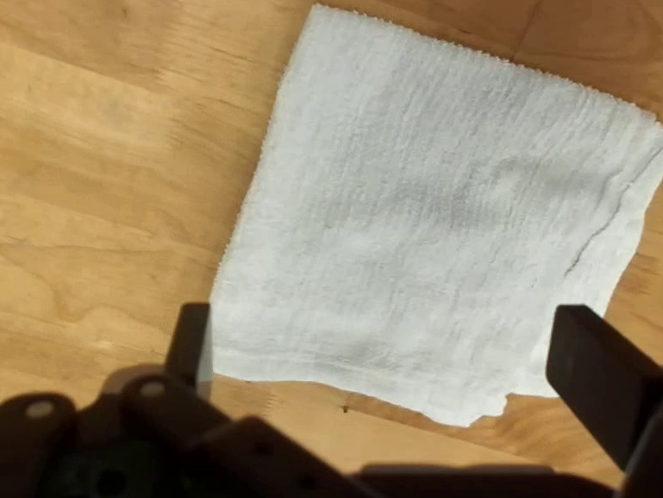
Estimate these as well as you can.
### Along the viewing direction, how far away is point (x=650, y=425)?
~10.3 cm

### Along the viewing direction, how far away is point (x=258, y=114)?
~32.9 cm

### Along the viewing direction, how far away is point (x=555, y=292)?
~39.2 cm

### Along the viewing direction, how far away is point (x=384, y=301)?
~38.1 cm

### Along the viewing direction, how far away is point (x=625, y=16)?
~33.3 cm

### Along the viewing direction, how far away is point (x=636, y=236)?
~37.9 cm

